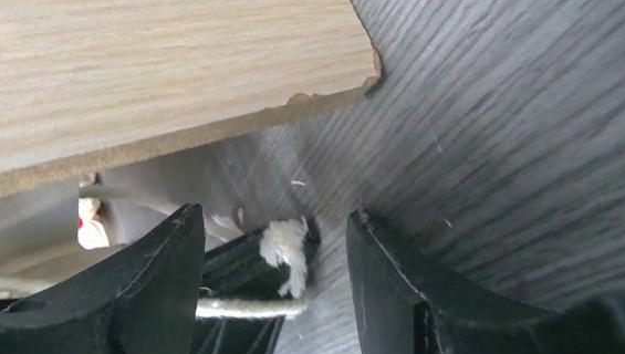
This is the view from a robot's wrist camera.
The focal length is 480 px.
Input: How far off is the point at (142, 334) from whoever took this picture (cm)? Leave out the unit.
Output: 8.3
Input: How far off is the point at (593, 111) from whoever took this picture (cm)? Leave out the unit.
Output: 8.6
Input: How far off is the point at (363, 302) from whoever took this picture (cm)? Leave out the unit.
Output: 12.2
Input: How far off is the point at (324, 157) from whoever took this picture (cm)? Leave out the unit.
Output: 15.9
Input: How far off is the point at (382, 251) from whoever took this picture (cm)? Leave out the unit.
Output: 10.8
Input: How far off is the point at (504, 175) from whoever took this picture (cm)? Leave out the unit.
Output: 10.4
